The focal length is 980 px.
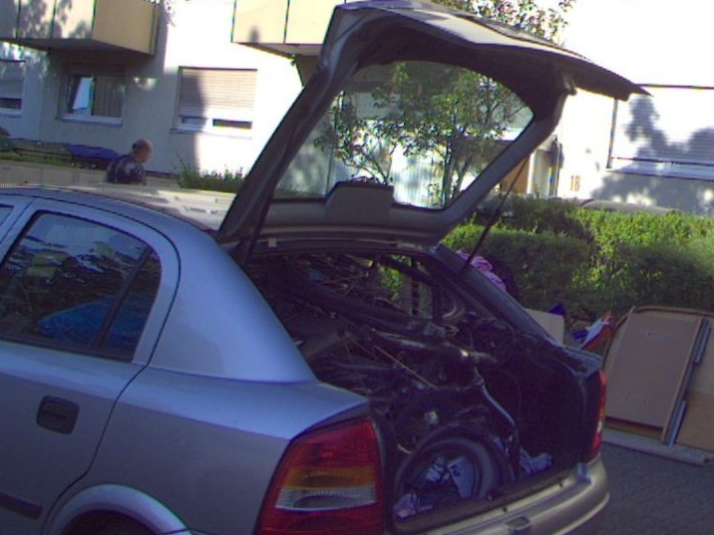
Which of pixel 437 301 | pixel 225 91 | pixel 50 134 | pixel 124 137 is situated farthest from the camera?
pixel 50 134

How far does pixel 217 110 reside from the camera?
21.5m

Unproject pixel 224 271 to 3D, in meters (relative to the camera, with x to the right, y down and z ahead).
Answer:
(-0.35, 0.01, 2.84)

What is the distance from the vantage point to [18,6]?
2329 centimetres

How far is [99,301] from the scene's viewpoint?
3.68 m

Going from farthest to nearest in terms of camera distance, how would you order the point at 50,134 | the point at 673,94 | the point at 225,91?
the point at 50,134 → the point at 225,91 → the point at 673,94

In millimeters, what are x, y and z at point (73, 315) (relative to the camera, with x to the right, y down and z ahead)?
(-902, 147, 3468)

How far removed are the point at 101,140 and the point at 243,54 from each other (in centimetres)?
482

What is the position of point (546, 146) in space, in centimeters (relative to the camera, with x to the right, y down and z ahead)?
(67, -41, 342)

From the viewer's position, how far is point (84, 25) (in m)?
21.7

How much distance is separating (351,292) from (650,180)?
1206cm

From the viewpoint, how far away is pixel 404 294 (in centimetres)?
336

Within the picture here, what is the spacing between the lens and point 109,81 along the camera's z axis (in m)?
24.5

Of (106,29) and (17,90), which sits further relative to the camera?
(17,90)

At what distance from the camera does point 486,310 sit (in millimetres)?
3566

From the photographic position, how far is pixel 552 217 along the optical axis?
375 inches

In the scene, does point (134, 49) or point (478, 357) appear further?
point (134, 49)

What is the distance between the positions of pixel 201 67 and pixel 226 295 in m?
19.5

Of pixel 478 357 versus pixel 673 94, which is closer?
pixel 478 357

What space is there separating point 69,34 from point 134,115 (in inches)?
82.9

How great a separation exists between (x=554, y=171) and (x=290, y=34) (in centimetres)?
531

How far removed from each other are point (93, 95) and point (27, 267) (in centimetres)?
2184

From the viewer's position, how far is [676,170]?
14.4 metres
